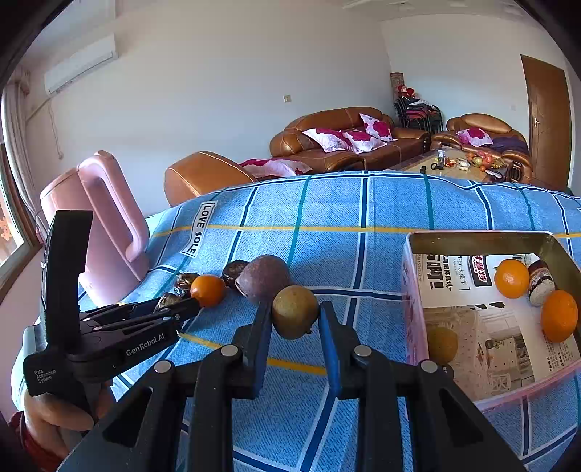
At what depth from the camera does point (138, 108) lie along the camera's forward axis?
4.532 feet

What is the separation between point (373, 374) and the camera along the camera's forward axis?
0.06 m

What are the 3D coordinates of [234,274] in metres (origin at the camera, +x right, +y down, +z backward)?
(-0.061, 0.026, -0.225)

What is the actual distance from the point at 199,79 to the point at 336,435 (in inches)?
99.49

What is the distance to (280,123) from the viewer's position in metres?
2.29

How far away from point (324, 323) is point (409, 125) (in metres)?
3.94

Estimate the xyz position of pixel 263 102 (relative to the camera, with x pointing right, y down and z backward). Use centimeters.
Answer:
(-33.0, -163.5, -207.0)

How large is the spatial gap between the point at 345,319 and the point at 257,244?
0.475 ft

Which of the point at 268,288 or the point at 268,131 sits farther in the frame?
the point at 268,131

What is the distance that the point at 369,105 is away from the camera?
286.9 centimetres

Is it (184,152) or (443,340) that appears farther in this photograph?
(184,152)

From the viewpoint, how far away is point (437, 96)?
251.9 centimetres

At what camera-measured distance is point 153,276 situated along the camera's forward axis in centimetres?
28.2

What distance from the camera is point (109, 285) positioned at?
25.4 centimetres

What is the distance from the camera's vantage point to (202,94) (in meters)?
1.69

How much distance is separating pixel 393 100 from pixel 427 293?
4392mm

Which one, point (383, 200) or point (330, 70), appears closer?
point (383, 200)

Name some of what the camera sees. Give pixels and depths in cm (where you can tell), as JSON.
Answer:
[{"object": "white wall-mounted air conditioner", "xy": [81, 64]}, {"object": "brown wooden door", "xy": [547, 120]}, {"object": "brown leather sofa", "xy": [349, 140], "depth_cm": 211.9}, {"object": "blue checked cloth", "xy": [327, 218], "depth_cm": 25.9}]
